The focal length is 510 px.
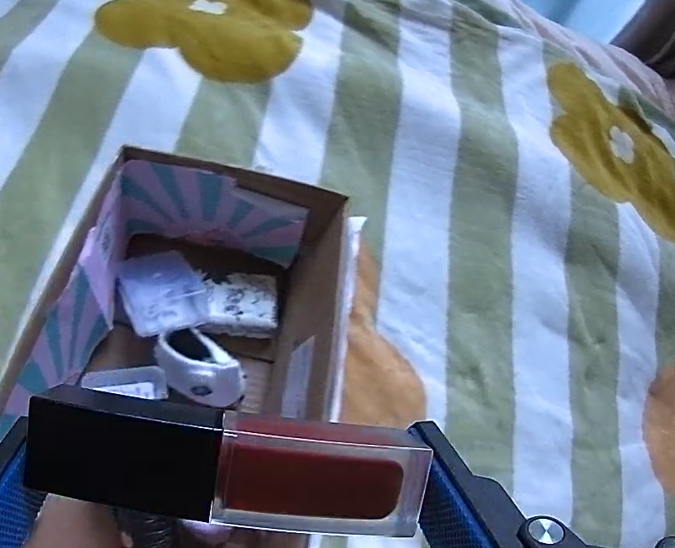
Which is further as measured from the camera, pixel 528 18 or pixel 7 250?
pixel 528 18

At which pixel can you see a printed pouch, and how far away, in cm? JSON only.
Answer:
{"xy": [241, 297], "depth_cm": 37.9}

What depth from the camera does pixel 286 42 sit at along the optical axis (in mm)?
534

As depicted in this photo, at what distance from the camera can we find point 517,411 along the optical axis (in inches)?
16.94

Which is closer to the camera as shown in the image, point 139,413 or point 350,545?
point 139,413

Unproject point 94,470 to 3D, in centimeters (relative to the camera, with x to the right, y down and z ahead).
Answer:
(-4.5, 3.8, 8.4)

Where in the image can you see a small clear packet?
[157,293]

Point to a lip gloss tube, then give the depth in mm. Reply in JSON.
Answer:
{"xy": [228, 476], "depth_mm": 90}

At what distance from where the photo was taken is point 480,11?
0.664 meters

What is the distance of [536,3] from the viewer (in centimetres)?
98.3

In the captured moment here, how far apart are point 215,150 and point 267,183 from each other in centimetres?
12.7

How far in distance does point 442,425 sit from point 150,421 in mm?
348

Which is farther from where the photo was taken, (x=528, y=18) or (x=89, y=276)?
(x=528, y=18)

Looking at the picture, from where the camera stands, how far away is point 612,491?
41.5 centimetres

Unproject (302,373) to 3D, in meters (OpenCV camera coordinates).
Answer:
(-0.021, 0.062, 0.316)

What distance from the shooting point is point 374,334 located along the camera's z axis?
427 millimetres

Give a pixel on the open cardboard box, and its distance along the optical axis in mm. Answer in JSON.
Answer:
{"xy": [316, 297], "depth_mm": 343}

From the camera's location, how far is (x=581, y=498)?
40.2cm

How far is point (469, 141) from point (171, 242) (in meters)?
0.327

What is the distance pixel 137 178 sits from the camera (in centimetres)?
35.3

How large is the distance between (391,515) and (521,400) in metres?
0.381
